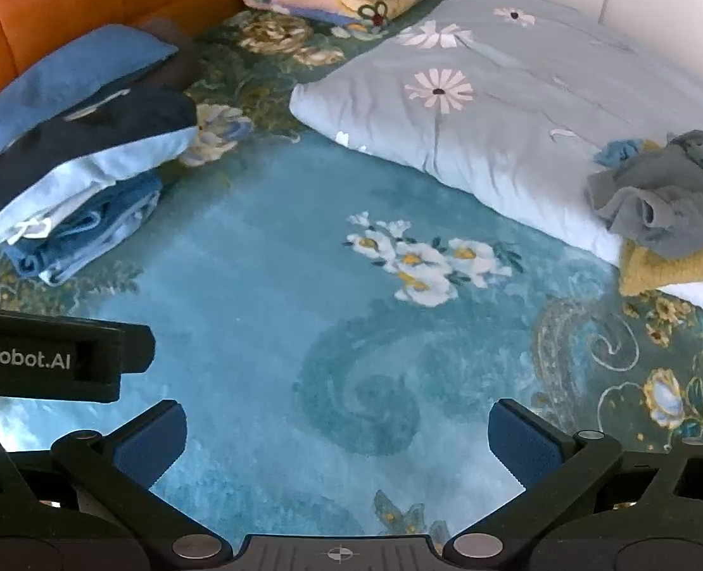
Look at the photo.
Distance of the point at 353,47 from the lens? [cm] No need to be exact. Say it as you would aloud.

one hundred three centimetres

Work out how far the point at 88,362 is from the camera's viewpoint. [cm] No need to be exact. Say it as you would aloud.

ten centimetres

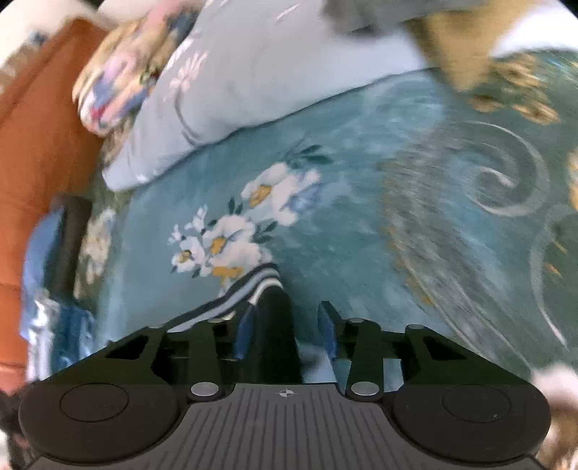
Distance of the point at 390,446 from the lens? [cm] No need to be exact. Say it as you would aloud.

four centimetres

Work out how far the point at 246,391 is from the camera's viewpoint. [cm] No need to be exact. Say it as you would aloud.

six centimetres

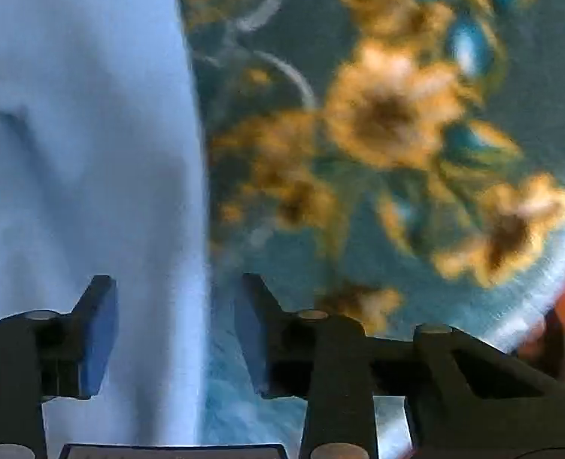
Distance of the point at 535,51 from the lens? [cm] No need to be exact. Say it as you would aloud.

fourteen centimetres

Work out how far the point at 40,93 is from the camera's viewpoint. [cm] No need to be exact. Say it as you would aloud.

twenty centimetres

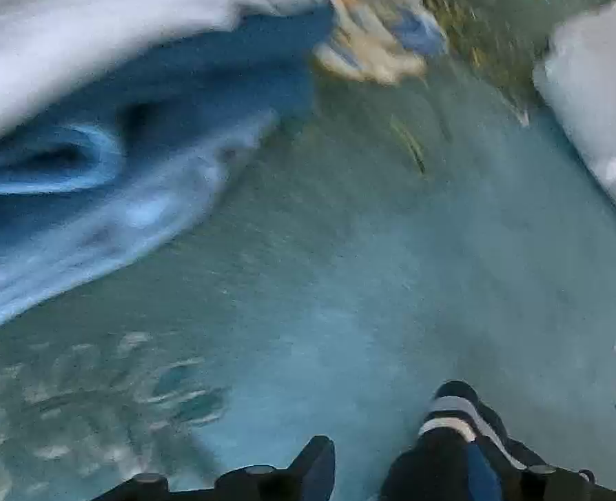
Distance of the point at 54,365 from the lens? [cm] No need to be exact. Say it as you would aloud.

nineteen centimetres

Work out how far the point at 423,74 is from the camera's viewpoint. [cm] No need to be exact. Say it as you would aloud.

thirty-nine centimetres

